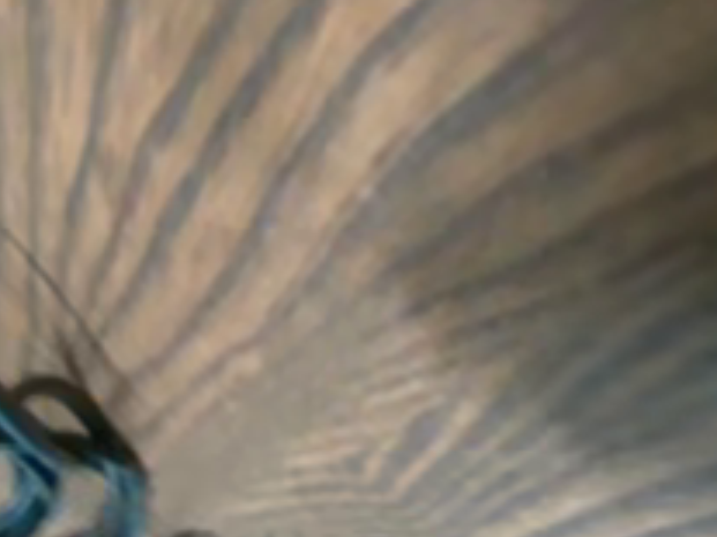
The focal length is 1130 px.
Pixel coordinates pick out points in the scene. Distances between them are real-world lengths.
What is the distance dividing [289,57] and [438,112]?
1.4 cm

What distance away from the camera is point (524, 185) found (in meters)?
0.08

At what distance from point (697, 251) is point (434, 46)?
0.070 feet

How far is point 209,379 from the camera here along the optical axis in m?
0.18

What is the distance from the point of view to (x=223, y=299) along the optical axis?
14.0 cm

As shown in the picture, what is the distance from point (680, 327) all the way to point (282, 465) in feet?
0.38

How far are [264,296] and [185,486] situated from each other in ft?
0.48

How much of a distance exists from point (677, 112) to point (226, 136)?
0.05 metres

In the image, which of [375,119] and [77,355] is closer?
[375,119]

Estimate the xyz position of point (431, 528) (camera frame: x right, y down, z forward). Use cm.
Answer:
(1.0, 3.6, 16.1)

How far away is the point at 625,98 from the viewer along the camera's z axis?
0.216 feet

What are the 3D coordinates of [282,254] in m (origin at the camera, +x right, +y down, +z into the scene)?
(-0.008, -0.002, 0.117)

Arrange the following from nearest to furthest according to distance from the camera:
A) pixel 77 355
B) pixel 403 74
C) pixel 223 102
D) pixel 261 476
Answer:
pixel 403 74
pixel 223 102
pixel 261 476
pixel 77 355

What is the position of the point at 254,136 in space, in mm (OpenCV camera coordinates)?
(-9, -12, 100)

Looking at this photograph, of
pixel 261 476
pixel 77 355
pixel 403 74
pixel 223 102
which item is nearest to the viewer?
pixel 403 74

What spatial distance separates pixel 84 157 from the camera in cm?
13.3

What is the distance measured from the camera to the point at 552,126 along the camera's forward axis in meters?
0.07

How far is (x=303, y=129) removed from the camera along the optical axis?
93mm

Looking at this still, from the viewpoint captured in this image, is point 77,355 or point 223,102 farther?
point 77,355

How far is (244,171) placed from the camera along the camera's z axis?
0.349ft

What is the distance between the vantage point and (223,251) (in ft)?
0.42
